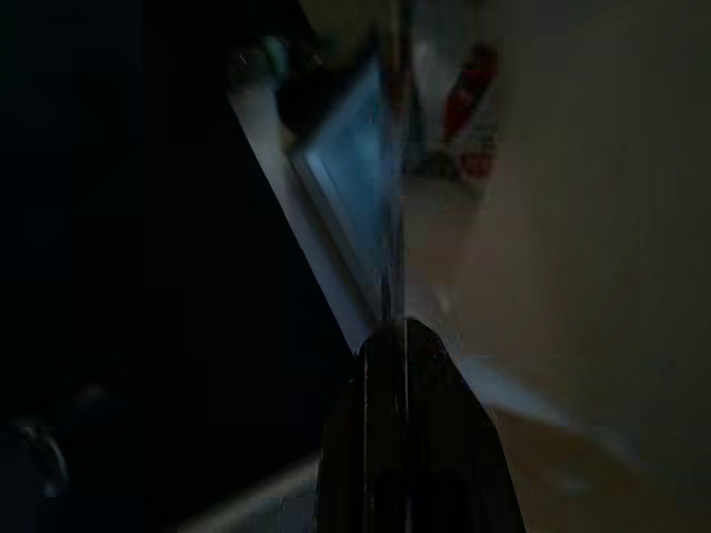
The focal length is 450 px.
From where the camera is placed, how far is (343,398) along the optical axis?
0.08m

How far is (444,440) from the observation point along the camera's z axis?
0.07 m

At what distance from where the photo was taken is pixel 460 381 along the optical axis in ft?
0.27

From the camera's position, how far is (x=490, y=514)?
62 mm

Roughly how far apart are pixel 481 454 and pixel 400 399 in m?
0.02

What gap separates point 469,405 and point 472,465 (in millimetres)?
11

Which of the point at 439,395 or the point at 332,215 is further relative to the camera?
the point at 332,215

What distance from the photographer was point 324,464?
7.2 cm

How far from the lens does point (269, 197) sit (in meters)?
0.69

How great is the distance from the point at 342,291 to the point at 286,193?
0.585ft

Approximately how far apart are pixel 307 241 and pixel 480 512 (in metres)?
0.65

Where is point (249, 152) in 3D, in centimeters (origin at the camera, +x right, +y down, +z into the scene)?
(-16.4, -16.6, 69.1)

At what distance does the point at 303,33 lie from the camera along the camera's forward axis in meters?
0.77

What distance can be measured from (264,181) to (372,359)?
0.64 m

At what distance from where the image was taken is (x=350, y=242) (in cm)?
66.1

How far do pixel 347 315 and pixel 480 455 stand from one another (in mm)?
649

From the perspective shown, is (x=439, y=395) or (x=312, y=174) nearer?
(x=439, y=395)

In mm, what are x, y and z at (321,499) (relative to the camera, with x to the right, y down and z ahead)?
(-5, 36, 67)

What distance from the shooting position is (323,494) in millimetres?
67

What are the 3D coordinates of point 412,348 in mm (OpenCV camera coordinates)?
(11, 18, 89)
